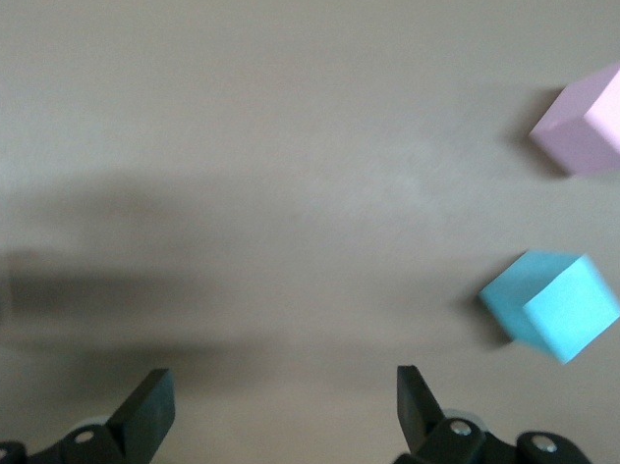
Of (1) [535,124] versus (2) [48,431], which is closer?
(2) [48,431]

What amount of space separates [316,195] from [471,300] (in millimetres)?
169

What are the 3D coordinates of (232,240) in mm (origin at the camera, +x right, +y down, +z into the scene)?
(-63, 7, 310)

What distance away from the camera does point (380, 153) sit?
32.8cm

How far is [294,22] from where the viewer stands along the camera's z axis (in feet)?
1.04

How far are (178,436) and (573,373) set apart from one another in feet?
1.19

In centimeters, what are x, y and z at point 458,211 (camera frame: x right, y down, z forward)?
(13.2, -1.8, 33.8)

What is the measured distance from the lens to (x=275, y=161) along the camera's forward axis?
1.034 feet

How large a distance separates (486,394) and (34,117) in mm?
446

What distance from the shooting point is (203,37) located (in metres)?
0.31

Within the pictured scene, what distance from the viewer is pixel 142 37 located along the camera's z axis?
0.30 m

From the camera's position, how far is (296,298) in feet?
1.04

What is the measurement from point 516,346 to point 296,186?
250 mm

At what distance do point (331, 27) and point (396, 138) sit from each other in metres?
0.11

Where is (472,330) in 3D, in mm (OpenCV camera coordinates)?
(147, 89, 342)

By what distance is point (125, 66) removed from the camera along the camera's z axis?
0.30m

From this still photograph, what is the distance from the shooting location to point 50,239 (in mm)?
291

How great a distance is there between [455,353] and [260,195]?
222 mm

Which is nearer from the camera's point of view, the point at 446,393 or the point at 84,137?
the point at 84,137

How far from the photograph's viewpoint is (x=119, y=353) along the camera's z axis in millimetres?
299

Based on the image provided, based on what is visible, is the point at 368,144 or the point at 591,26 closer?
the point at 368,144
